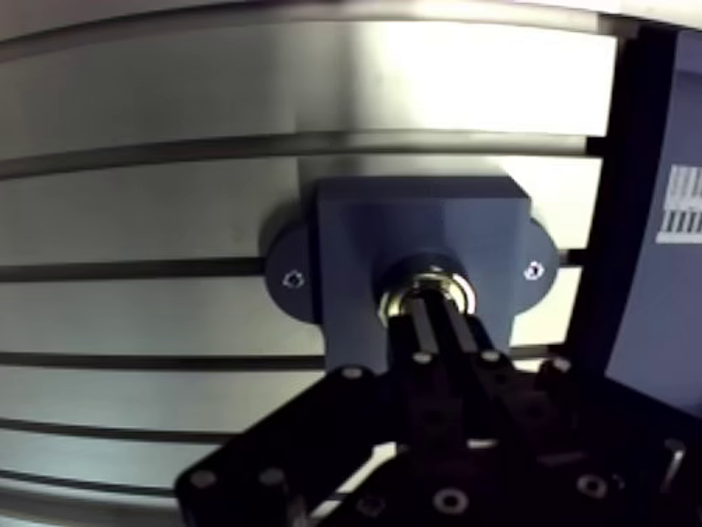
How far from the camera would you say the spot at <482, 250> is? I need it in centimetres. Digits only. 18.8
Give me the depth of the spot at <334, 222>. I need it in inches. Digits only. 7.1
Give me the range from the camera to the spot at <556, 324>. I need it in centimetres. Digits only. 23.4
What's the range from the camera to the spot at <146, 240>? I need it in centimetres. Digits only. 20.8
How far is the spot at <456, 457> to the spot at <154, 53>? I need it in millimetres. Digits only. 164
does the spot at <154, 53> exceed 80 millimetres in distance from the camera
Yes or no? yes
